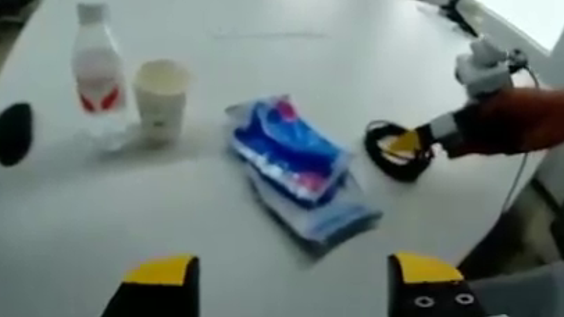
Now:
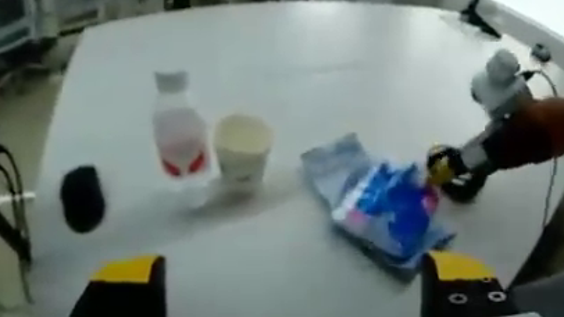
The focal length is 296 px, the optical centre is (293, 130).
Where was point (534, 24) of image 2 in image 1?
[514, 29]
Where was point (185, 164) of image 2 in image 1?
[98, 100]
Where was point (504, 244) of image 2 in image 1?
[444, 234]
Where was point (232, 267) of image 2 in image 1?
[134, 213]
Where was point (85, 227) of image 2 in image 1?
[10, 161]
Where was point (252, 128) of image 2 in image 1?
[174, 73]
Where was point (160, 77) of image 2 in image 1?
[81, 8]
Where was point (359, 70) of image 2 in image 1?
[315, 40]
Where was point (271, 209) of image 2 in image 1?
[186, 160]
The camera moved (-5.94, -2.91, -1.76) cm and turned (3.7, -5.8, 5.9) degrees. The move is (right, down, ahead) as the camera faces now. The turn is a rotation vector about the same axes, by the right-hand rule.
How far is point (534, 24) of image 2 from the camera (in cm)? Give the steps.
In image 1: (514, 29)
Lens distortion: too large to triangulate
Depth by eye ≈ 169.8 cm
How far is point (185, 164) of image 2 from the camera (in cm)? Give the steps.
In image 1: (98, 100)
Lens distortion: too large to triangulate
Depth by eye ≈ 28.6 cm
